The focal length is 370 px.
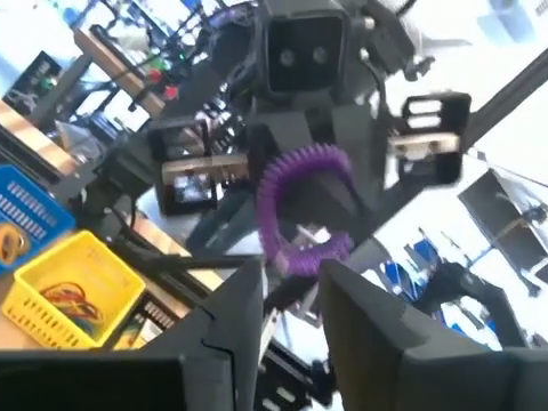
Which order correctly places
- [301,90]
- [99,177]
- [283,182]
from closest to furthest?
1. [283,182]
2. [301,90]
3. [99,177]

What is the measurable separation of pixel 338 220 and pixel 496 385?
0.123 m

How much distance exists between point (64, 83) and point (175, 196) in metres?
1.980

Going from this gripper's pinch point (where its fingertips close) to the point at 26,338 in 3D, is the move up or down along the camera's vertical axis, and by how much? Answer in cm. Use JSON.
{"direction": "down", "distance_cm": 12.3}

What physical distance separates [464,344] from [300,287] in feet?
2.087

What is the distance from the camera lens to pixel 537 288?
4.437 metres

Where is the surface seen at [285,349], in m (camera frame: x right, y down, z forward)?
(0.026, 0.322, 0.821)

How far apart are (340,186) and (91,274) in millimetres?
457

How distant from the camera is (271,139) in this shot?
0.192m

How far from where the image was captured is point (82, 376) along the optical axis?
0.112 feet

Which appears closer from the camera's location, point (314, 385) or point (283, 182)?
point (283, 182)

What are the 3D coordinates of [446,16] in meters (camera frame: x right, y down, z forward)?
(1.494, -1.634, 3.243)

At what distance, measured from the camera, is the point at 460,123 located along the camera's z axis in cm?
21.3

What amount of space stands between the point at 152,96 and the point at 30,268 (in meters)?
1.552

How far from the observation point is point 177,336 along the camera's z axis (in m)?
0.061

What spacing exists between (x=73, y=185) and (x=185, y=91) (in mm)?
248

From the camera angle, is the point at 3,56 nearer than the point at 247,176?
No

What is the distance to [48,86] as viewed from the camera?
2.201 meters

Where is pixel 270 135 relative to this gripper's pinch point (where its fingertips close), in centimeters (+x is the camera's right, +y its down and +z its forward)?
(-0.8, -5.7, 8.3)

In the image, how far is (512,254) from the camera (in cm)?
438.9

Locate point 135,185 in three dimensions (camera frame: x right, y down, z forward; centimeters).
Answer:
(-22.4, -3.2, 58.8)

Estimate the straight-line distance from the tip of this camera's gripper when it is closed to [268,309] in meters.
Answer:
0.618

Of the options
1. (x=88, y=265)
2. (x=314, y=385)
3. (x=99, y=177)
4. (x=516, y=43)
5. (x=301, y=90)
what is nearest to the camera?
(x=301, y=90)

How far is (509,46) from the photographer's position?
8.624 ft

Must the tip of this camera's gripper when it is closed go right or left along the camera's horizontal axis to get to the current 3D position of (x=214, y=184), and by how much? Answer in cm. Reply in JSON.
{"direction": "left", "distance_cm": 4.2}

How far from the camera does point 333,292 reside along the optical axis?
0.089 m

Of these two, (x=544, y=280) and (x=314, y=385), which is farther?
(x=544, y=280)
